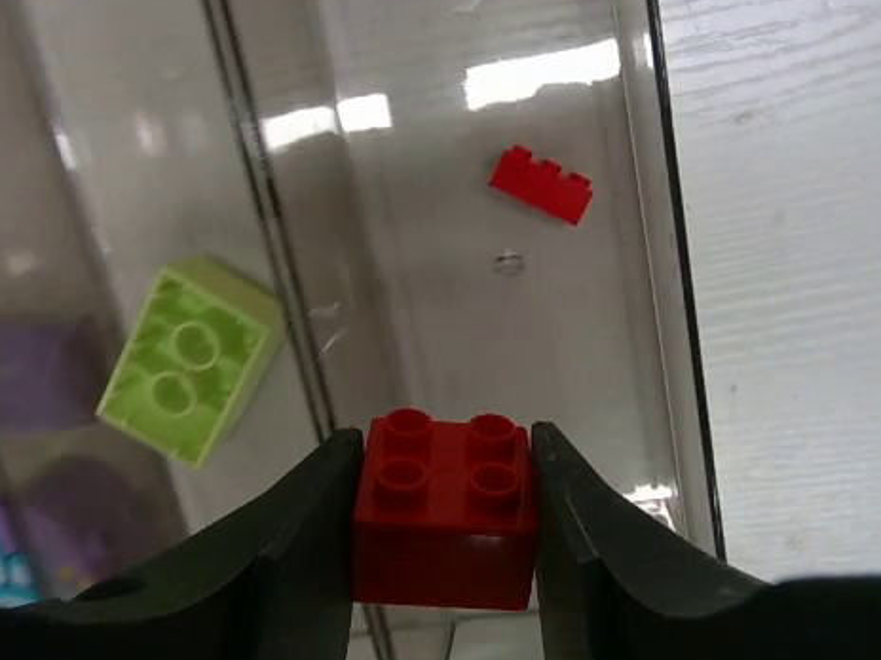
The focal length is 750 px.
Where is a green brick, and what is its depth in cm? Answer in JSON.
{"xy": [207, 338], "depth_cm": 19.2}
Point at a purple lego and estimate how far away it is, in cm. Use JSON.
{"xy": [35, 368], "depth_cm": 20.5}
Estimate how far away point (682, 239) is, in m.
0.197
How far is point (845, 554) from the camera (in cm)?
21.8
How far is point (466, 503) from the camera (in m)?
0.125
